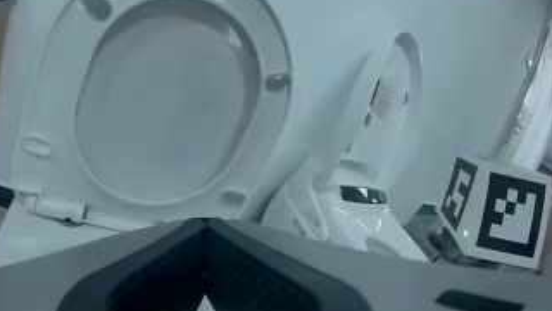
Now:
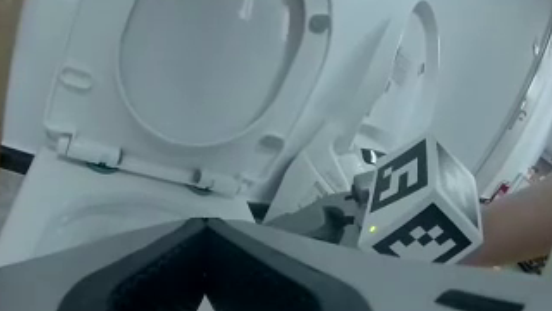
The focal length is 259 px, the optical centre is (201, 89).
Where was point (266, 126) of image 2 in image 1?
[226, 182]
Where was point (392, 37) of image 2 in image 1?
[372, 70]
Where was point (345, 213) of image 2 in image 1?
hidden
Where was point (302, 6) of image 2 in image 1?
[258, 67]
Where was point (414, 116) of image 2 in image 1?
[400, 146]
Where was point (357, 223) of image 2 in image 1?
hidden
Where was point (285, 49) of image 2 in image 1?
[242, 109]
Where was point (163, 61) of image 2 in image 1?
[119, 127]
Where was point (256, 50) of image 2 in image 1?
[212, 112]
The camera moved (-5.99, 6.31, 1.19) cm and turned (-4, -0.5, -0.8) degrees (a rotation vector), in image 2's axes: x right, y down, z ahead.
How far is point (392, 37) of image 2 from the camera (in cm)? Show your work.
Match in image 1: (372, 70)
Lens distortion: too large to triangulate
Estimated depth ~ 64.5 cm
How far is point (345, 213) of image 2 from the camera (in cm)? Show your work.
Match in image 1: hidden, so can't triangulate
Estimated depth ~ 22.0 cm
